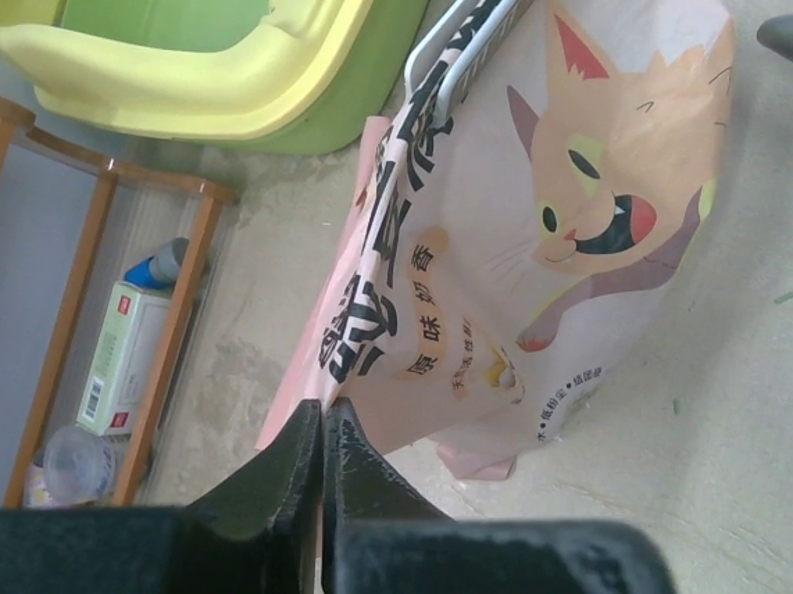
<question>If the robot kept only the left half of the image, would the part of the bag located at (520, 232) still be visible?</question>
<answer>no</answer>
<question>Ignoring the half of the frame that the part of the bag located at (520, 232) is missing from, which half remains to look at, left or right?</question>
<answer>right</answer>
